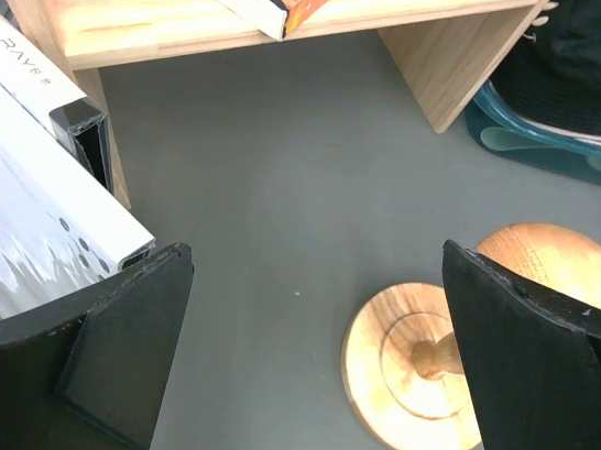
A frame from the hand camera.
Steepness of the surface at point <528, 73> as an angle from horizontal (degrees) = 84 degrees
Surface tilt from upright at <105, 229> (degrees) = 84 degrees
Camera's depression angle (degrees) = 65 degrees
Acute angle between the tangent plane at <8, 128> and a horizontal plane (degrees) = 19 degrees
